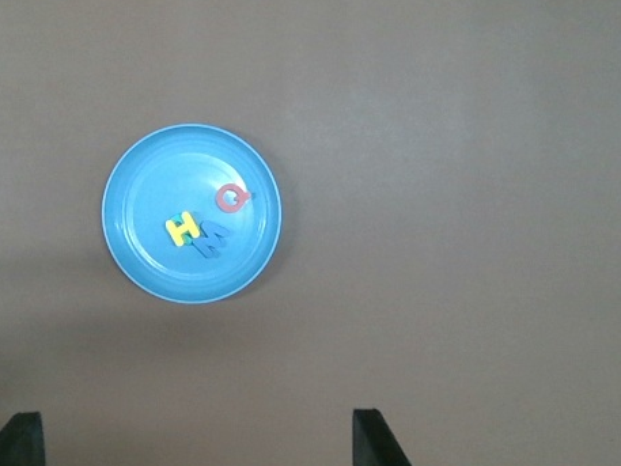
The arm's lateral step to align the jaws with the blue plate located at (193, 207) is 31mm to the left.
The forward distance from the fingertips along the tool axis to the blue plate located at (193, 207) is 438mm.
